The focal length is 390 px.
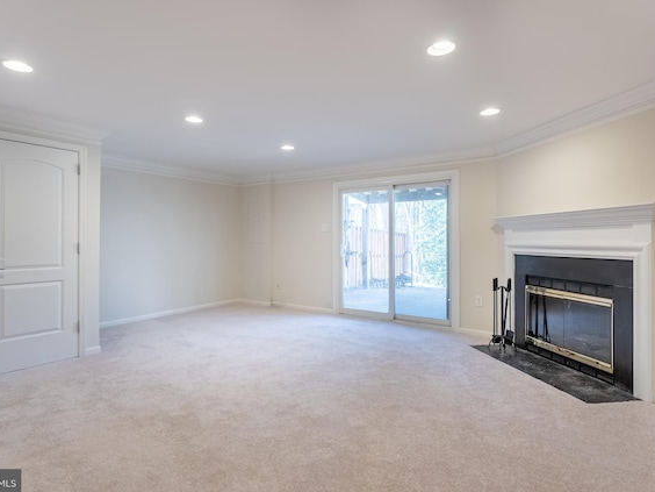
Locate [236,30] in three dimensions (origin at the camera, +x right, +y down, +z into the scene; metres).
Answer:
(-0.50, -1.17, 2.09)

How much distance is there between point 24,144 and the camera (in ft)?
11.3

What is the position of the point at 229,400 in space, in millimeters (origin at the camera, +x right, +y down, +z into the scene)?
(-720, 1129, 2806)

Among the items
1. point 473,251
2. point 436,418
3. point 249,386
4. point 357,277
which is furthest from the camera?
point 357,277

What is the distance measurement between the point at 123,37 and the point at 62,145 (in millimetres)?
2128

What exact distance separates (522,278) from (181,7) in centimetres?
404

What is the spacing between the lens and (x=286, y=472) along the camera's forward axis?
6.42 feet

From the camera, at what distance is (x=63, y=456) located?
2.06 m

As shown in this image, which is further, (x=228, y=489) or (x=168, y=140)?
(x=168, y=140)

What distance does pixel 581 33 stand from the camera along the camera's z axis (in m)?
2.18

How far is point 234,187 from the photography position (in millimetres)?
6984

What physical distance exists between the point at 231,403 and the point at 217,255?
4225mm

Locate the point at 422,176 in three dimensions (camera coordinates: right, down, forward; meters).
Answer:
(1.27, -0.94, 5.28)

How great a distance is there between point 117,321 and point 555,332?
528cm

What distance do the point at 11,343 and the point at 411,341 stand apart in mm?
4004

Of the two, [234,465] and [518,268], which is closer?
[234,465]

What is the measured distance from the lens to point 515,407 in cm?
277

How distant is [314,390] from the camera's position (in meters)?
3.03

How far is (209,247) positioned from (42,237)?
304 cm

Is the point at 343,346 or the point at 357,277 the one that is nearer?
the point at 343,346

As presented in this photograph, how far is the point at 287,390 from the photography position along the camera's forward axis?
3.02 metres

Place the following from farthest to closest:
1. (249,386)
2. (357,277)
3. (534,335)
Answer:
(357,277) > (534,335) > (249,386)

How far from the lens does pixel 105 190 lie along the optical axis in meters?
5.07
